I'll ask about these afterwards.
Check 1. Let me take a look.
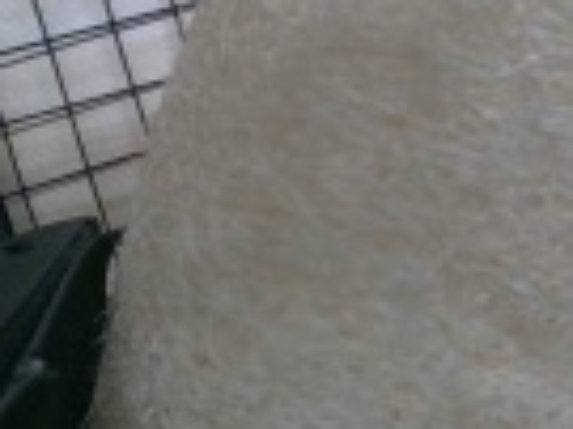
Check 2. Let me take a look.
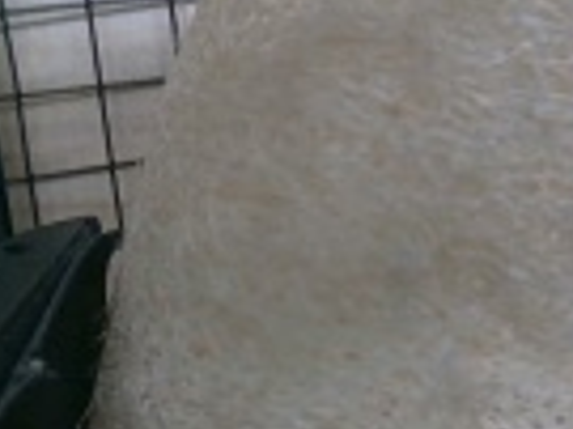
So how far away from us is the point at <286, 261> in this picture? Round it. About 8 centimetres
